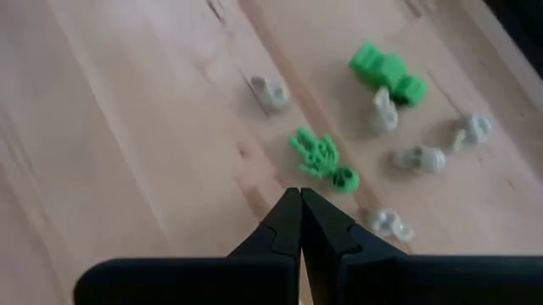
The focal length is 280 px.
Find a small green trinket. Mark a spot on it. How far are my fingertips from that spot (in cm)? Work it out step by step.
Where the fingertips would meet: pixel (303, 199), depth ≈ 10.9 cm
Small green trinket: pixel (317, 151), depth ≈ 11.7 cm
Forward = object depth - fingertip depth = 11.7 - 10.9 = 0.8 cm
Right of the fingertips ≈ 0.7 cm
Down from the fingertips ≈ -1.9 cm
Total distance = √(forward² + right² + down²) = √(0.8² + 0.7² + (-1.9)²) = 2.2 cm
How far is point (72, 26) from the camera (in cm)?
14.5
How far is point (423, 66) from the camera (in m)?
0.123
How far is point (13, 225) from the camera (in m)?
0.140
